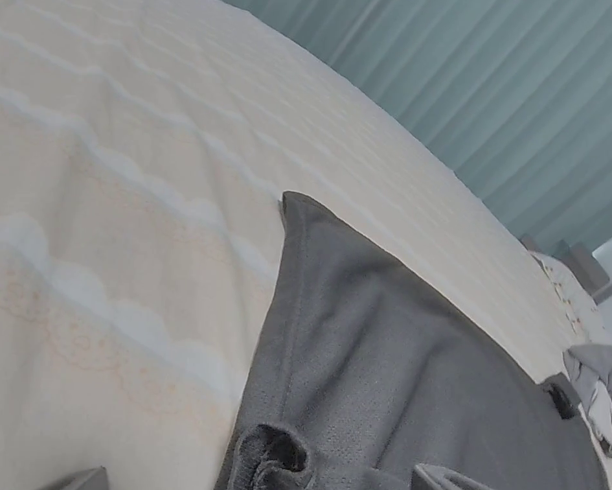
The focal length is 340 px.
Question: How far away from the viewer does the spot at (361, 368) sit? Use inches.
Answer: Approximately 6 inches

Question: Find the distance between the spot at (320, 85) and the camera. Use inches.
Answer: Approximately 27 inches

Question: What's the distance from my viewpoint to the spot at (316, 38)? Use inches.
Answer: Approximately 56 inches

Question: What is the direct line distance between the spot at (19, 354) and the spot at (293, 169)? Use inches.
Answer: Approximately 10 inches

Question: How far does the camera sit from the spot at (498, 328)? Use inches.
Answer: Approximately 15 inches

Question: Would you say the spot at (19, 354) sits under 5 inches away from the camera? True or false?
Answer: True

Question: I'd like the distance from the camera to the spot at (289, 202). Use inches.
Answer: Approximately 9 inches

Question: distance camera the spot at (293, 169)
Use inches.
Answer: Approximately 12 inches

